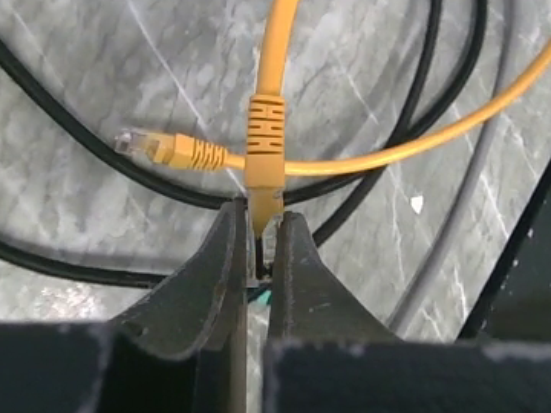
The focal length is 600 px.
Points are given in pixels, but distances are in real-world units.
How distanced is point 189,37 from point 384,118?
0.11 m

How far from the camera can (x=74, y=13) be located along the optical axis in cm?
22.4

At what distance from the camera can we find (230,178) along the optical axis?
0.863ft

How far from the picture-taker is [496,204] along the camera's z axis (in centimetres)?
34.2

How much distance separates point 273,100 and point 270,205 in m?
0.02

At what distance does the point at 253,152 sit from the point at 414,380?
0.10 m

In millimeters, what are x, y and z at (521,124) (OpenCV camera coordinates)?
(144, -48, 343)

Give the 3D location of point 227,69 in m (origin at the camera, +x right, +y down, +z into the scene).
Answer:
(-0.021, -0.059, 0.255)

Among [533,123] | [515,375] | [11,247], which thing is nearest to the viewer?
[515,375]

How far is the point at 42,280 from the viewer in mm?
235

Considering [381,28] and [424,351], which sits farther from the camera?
[381,28]

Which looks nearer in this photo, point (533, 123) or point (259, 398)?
point (259, 398)

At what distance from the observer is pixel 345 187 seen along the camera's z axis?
0.29 meters

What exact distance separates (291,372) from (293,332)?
4.5cm

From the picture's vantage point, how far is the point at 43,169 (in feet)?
0.75

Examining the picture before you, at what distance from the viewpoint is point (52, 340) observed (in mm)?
35

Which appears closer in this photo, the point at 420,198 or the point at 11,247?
the point at 11,247

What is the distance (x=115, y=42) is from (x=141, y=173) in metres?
0.05

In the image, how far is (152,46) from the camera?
0.24m

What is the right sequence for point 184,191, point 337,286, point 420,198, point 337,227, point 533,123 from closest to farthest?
point 337,286, point 184,191, point 337,227, point 420,198, point 533,123

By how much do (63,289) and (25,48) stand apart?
93mm

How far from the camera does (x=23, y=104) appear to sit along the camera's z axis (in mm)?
221

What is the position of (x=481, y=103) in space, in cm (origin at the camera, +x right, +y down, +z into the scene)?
(11.5, -5.8, 32.7)
